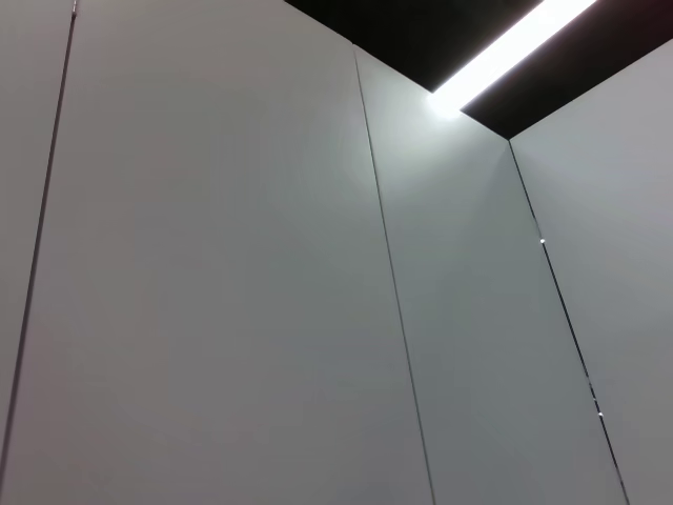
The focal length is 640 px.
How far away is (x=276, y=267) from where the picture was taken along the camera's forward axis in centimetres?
63.1

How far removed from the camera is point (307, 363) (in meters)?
0.601

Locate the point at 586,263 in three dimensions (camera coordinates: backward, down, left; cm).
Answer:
(-111.4, 1.4, -44.3)

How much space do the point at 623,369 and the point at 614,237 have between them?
225 mm

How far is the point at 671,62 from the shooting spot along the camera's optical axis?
1.104 m

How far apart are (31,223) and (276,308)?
22.4cm

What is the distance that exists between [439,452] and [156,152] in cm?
42.0

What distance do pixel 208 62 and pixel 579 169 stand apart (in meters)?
0.763

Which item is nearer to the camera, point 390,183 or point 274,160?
point 274,160

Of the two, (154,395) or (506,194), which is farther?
(506,194)

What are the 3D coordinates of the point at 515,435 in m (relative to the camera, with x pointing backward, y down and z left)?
(-0.806, 0.225, -0.233)

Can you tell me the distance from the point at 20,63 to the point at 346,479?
0.452 metres

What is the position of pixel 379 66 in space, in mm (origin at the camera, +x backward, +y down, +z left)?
(-1032, -303, -80)

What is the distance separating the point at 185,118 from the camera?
0.639 metres

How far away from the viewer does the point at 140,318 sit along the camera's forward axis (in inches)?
19.57

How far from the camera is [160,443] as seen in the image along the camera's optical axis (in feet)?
1.514

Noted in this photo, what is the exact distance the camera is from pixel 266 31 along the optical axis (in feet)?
2.726

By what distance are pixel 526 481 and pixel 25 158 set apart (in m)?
0.646

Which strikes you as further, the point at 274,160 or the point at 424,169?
the point at 424,169

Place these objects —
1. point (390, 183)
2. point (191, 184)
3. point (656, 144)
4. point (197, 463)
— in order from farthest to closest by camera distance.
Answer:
point (656, 144) > point (390, 183) > point (191, 184) > point (197, 463)

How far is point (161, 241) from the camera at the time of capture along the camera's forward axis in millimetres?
545

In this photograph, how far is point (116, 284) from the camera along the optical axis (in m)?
0.496

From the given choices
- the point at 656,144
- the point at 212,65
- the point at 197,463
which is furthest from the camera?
the point at 656,144
